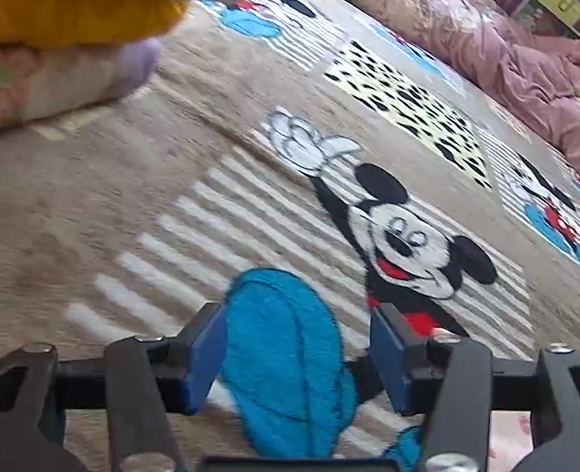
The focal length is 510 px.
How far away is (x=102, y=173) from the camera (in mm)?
288

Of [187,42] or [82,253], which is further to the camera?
[187,42]

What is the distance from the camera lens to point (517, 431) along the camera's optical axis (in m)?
0.306

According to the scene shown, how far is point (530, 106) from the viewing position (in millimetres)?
1261

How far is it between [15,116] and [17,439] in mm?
245

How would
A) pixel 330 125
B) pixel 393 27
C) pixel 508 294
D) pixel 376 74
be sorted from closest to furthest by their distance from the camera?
pixel 508 294
pixel 330 125
pixel 376 74
pixel 393 27

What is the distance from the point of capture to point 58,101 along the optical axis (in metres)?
0.285

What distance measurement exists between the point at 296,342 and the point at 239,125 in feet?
0.682

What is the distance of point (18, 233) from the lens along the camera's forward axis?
0.223 meters

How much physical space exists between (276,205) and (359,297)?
0.087 metres

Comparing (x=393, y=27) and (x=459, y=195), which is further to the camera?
(x=393, y=27)

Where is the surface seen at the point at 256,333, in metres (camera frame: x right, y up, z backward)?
(-0.017, -0.050, -0.263)

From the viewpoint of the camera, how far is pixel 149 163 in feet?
1.043

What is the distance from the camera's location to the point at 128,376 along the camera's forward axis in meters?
0.085

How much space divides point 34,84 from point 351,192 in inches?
10.79

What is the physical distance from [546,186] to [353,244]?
66.7 cm

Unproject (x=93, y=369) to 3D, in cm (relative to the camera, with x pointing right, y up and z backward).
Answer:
(-3.8, -2.6, -9.1)

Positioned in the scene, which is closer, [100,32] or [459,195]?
[100,32]

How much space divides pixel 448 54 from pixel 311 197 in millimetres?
1027

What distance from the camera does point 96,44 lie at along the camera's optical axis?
29.3 cm

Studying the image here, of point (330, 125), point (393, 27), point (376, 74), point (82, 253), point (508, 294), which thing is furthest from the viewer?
point (393, 27)

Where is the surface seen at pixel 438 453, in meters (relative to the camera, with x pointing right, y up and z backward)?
(0.020, -0.030, -0.065)

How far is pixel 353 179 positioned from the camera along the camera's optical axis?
0.461 metres
